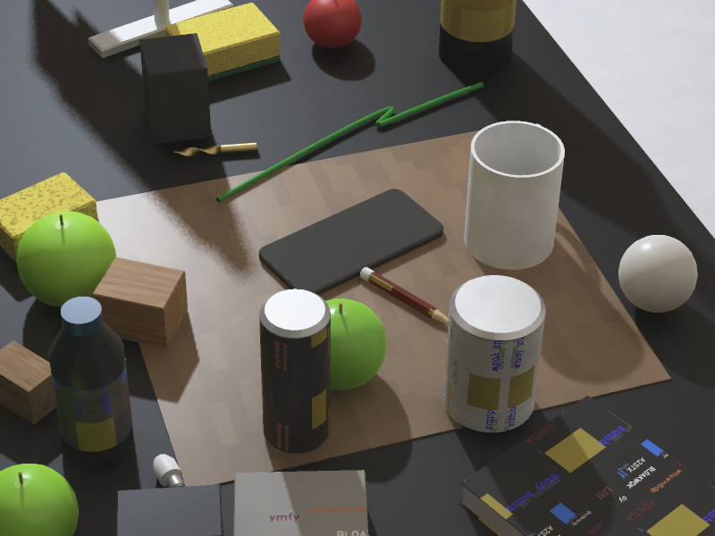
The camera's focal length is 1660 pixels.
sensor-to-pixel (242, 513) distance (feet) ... 4
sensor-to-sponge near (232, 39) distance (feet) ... 6
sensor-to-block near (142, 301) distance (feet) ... 4
